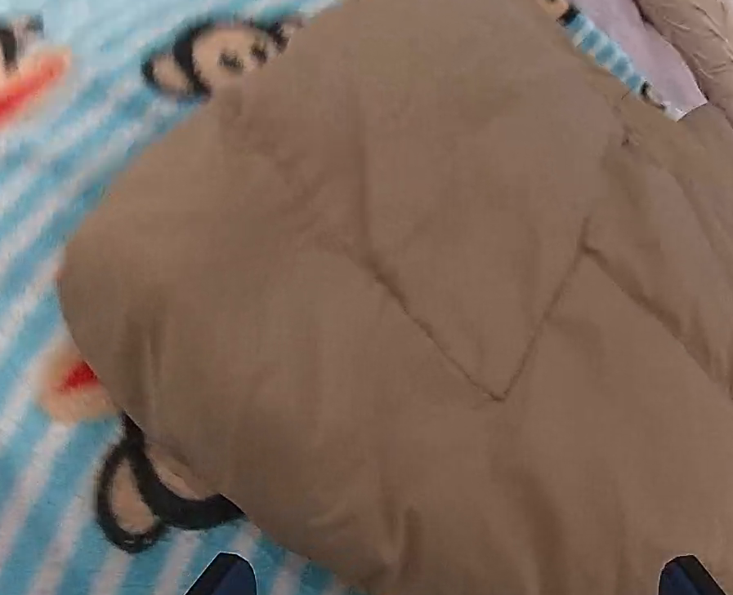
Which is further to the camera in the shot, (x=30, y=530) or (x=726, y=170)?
(x=726, y=170)

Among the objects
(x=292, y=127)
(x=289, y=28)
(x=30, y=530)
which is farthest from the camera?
(x=289, y=28)

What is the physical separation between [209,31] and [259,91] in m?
0.073

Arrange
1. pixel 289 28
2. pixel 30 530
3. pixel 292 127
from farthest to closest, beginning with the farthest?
1. pixel 289 28
2. pixel 292 127
3. pixel 30 530

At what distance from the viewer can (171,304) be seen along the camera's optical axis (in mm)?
110

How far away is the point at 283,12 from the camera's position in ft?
0.649

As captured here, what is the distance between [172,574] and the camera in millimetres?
110

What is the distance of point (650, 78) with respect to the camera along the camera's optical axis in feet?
1.227

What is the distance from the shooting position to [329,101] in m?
0.138

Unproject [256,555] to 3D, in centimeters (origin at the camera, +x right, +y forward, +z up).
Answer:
(-3.3, 12.1, -6.9)

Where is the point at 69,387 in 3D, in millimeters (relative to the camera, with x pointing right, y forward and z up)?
(-81, 115, -19)

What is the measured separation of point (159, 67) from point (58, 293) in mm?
93

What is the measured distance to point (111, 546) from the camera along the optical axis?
4.16 inches

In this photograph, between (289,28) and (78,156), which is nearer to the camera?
(78,156)

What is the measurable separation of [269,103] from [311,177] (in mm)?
28

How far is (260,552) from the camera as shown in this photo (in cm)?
12.2

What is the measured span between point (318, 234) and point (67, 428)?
83mm

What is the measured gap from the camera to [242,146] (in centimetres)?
13.0

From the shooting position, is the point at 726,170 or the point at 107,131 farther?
the point at 726,170

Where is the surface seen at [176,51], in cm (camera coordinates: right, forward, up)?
(-7.6, 16.7, 9.9)

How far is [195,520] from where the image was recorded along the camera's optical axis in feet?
0.388
